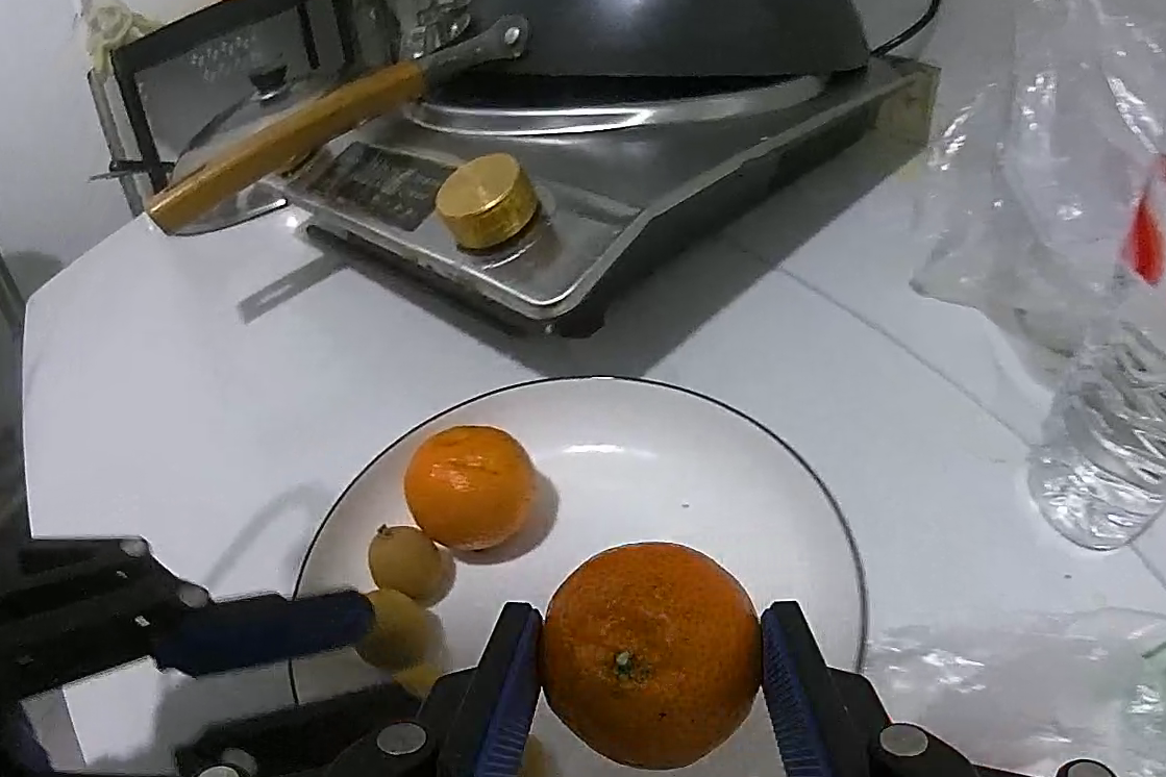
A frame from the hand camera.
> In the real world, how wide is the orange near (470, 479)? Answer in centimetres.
4.4 centimetres
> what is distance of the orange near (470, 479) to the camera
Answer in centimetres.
19.5 centimetres
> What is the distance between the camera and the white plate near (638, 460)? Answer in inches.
9.3 inches
